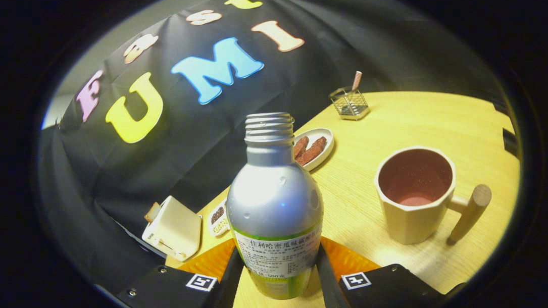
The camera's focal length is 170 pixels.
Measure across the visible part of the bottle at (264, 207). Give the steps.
Real span ≈ 5.7 cm
Opposite edges: (227, 217), (320, 193)
Apparent span = √((320 - 227)² + (217 - 193)²) = 96 px
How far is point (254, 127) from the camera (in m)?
0.085
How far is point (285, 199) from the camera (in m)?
0.083
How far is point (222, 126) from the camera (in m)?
0.606
